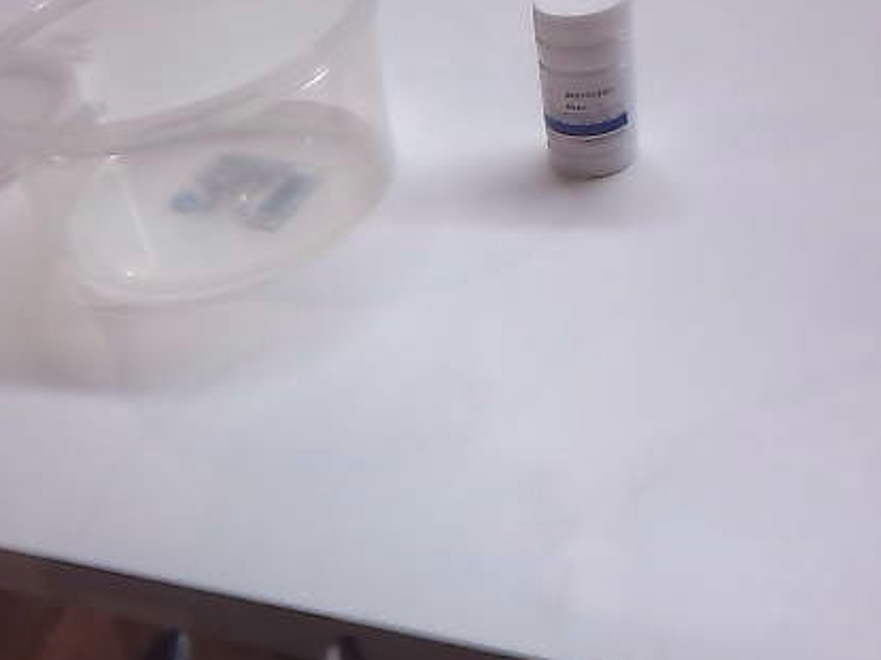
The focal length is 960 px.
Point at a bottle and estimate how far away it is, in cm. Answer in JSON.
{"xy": [584, 81], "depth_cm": 32.6}
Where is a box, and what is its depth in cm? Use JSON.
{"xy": [206, 119], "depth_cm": 30.3}
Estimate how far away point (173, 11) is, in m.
0.427
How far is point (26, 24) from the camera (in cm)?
38.9
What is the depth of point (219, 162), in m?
0.329
